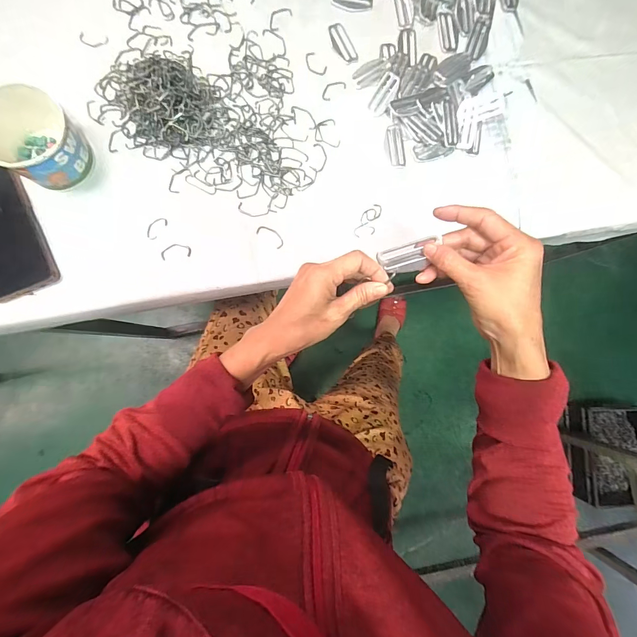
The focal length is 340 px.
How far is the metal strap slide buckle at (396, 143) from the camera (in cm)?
46.9
